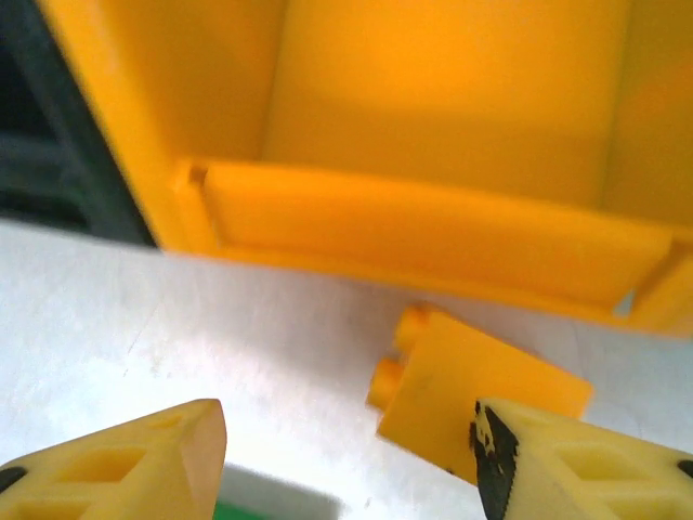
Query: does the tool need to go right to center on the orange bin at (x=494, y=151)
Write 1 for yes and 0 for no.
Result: 1
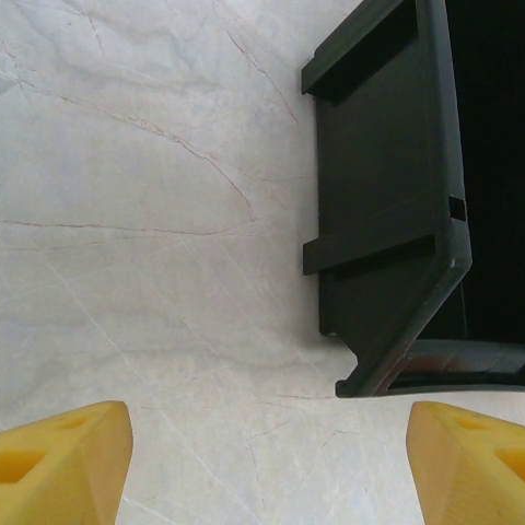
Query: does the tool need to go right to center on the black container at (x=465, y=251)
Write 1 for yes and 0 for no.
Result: 1
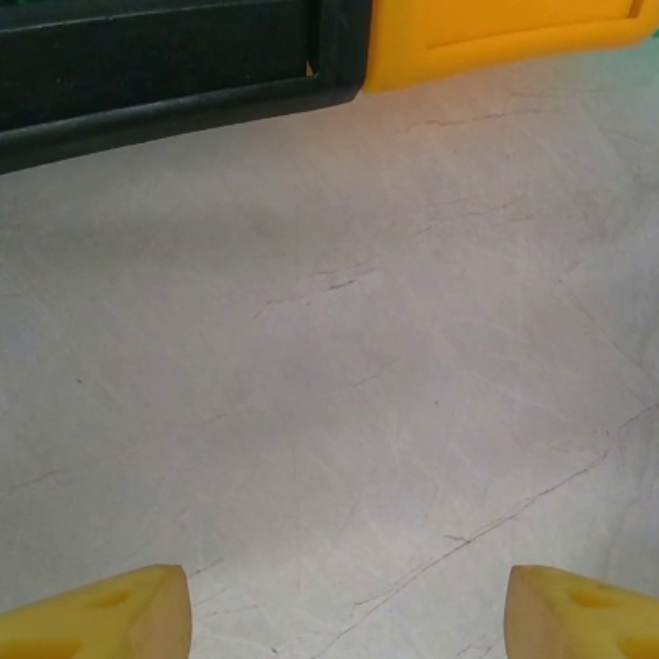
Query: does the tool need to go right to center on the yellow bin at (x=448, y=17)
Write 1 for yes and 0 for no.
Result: 1
